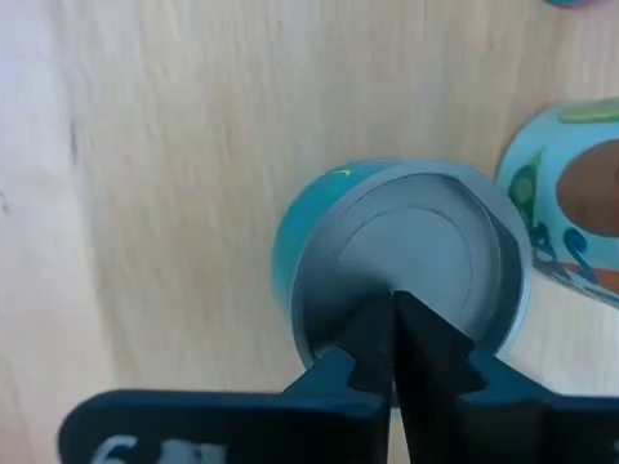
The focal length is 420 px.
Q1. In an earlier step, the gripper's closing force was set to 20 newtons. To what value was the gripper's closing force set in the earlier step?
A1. The closing force was set to 20 newtons.

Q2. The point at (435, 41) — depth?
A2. Roughly 11.8 cm.

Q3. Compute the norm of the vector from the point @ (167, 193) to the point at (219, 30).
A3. Roughly 4.5 cm.

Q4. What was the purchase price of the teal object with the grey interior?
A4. The photo cannot tell.

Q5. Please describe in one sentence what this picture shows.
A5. A dark gripper is positioned over a teal cup with a grey interior on a light wooden surface, with a patterned cup beside it at the right.

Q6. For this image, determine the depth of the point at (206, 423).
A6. Roughly 3.6 cm.

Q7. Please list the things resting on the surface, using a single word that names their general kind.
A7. Cups

